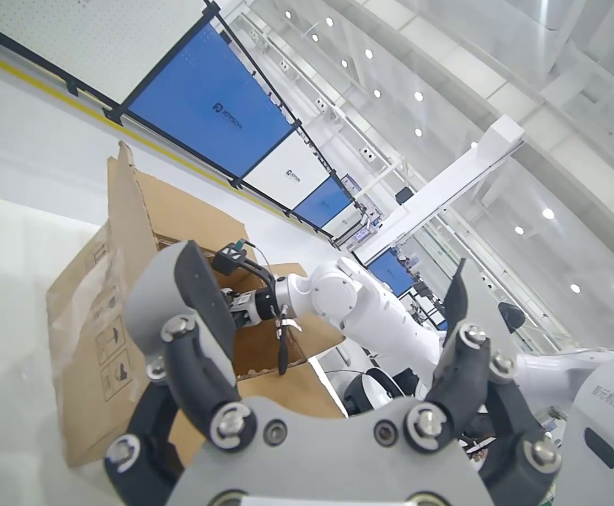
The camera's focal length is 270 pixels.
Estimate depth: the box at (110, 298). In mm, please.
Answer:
Around 297 mm.
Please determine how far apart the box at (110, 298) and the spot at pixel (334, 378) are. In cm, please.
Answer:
Best guess: 224.5 cm.
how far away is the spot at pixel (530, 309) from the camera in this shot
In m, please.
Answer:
It's about 6.298 m away.
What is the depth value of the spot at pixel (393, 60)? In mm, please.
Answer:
That's 6084 mm.
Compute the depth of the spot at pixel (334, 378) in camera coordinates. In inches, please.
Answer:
The depth is 88.3 in.
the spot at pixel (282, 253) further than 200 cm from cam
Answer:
Yes.
